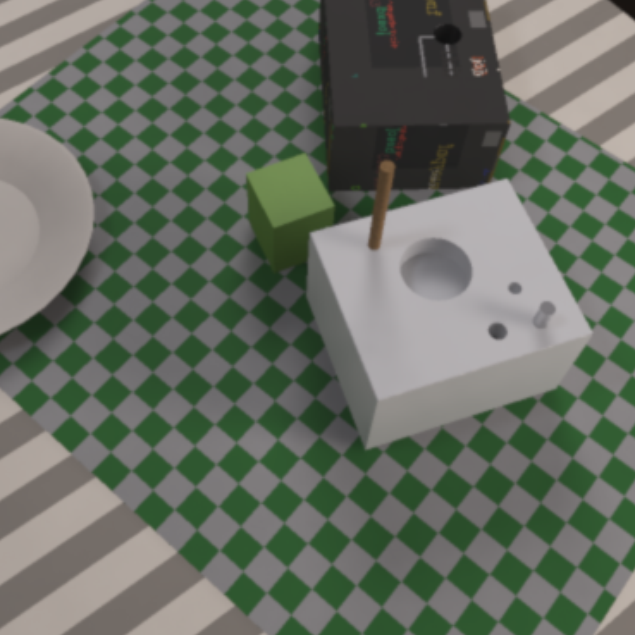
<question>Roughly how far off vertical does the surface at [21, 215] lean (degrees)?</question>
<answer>90 deg</answer>
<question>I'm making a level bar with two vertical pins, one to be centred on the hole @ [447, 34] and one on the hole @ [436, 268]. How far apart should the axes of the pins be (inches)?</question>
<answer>6.3 inches</answer>
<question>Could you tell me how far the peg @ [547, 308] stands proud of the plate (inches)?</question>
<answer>0.5 inches</answer>
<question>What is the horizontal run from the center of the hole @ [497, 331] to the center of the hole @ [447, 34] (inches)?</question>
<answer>7.6 inches</answer>
